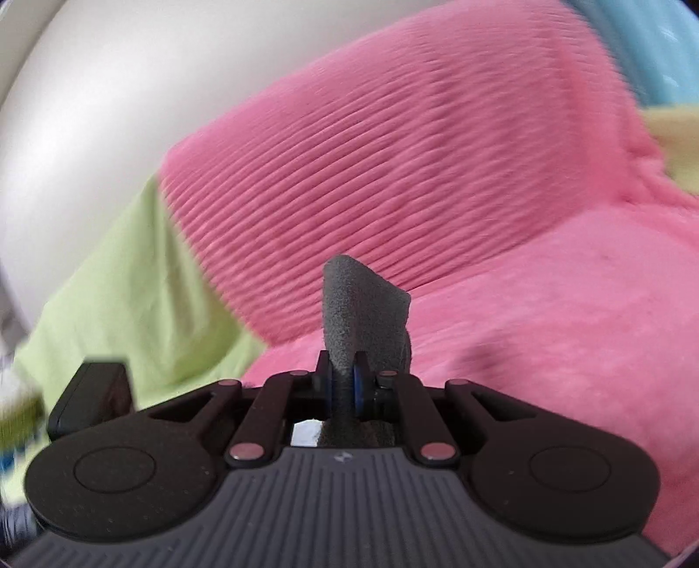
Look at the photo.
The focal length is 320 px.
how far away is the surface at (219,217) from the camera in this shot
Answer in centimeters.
The camera is 52.0 cm from the surface at (219,217).

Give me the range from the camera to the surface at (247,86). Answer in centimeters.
About 63.2 cm from the camera.

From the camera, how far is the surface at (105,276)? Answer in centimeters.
Approximately 67.0 cm.

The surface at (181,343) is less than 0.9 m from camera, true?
yep

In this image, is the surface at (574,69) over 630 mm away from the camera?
nope

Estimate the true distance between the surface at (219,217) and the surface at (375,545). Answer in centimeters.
About 54.9 cm apart.

